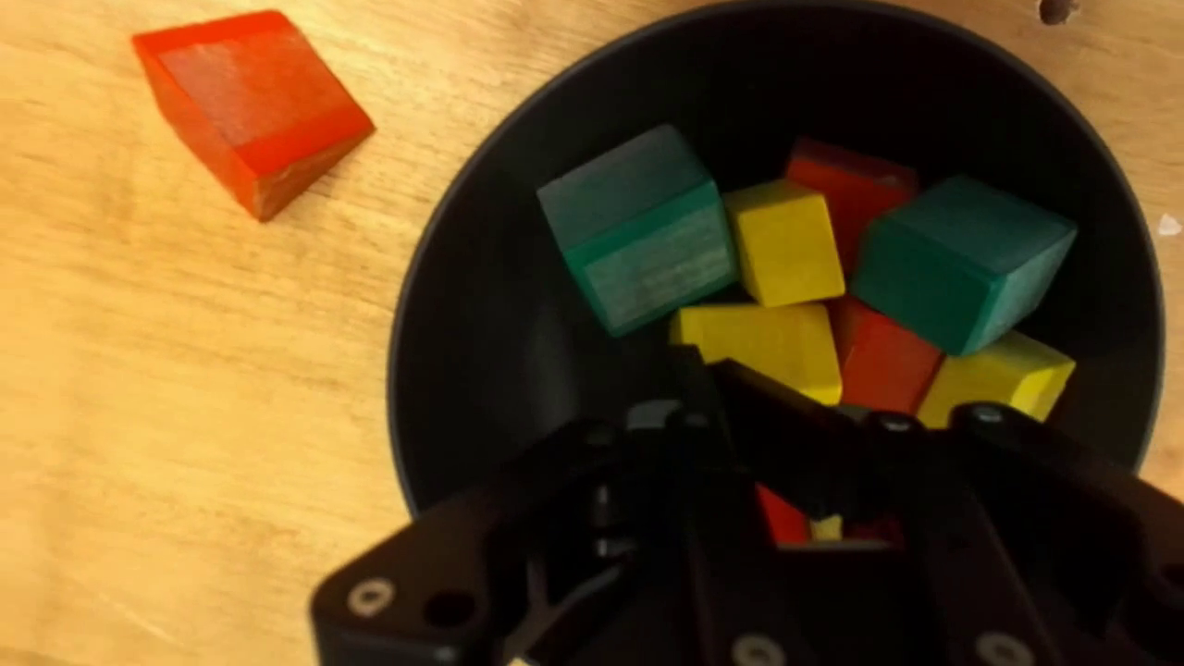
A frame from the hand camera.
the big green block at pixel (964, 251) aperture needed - 4.4 cm.
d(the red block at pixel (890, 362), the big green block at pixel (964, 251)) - 3.6 cm.
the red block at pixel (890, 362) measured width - 2.7 cm.
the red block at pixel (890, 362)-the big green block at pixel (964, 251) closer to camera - The big green block.
